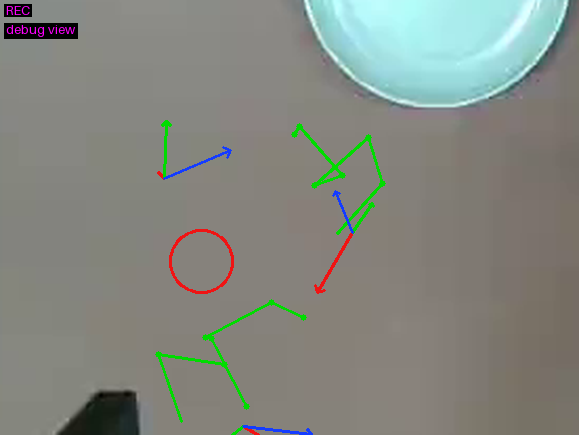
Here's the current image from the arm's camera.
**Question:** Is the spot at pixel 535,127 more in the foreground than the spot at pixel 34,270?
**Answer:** yes

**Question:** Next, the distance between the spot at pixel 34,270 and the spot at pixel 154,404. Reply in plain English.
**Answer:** Between the spot at pixel 34,270 and the spot at pixel 154,404, the distance is 15.9 cm.

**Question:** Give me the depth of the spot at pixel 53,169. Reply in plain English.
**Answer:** The estimated depth of the spot at pixel 53,169 from the camera is 72.2 cm.

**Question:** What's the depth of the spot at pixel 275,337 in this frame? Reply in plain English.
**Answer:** The picture puts the spot at pixel 275,337 at a depth of 72.8 cm.

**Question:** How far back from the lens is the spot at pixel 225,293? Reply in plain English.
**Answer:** The camera sees the spot at pixel 225,293 at a depth of 72.5 cm.

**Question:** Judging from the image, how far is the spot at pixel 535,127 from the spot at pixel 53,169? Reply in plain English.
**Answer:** Taking depth into account, the spot at pixel 535,127 and the spot at pixel 53,169 are 40.3 cm apart.

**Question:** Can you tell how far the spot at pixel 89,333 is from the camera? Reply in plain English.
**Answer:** The estimated depth of the spot at pixel 89,333 from the camera is 76.6 cm.

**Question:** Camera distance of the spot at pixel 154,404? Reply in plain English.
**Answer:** From the viewpoint of this photo, the spot at pixel 154,404 is 77.5 cm away.

